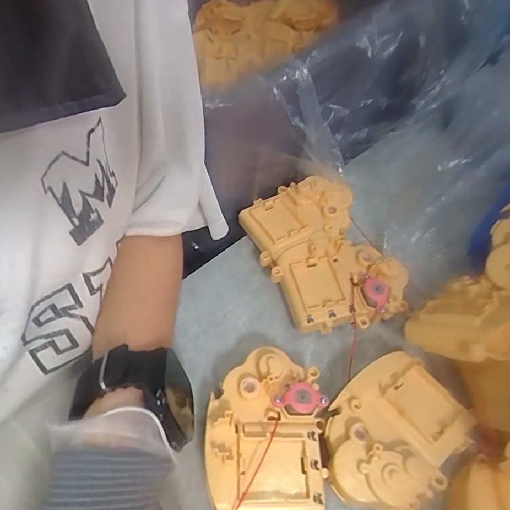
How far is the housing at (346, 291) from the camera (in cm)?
33.3
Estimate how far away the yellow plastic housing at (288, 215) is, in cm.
37.3
